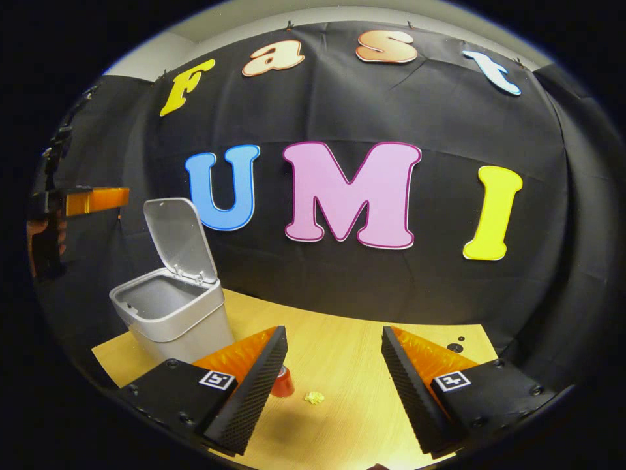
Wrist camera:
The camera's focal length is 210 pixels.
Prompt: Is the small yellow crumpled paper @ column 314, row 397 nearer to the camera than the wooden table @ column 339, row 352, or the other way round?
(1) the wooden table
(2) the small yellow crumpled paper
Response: 2

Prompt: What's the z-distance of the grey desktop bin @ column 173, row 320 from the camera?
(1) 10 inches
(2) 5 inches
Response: 1

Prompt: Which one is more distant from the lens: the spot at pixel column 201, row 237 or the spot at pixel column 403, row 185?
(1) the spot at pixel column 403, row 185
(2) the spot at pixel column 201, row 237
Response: 1

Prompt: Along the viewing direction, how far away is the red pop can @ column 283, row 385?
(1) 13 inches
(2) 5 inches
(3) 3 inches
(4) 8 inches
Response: 1

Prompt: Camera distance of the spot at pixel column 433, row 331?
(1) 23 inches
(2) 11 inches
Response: 1

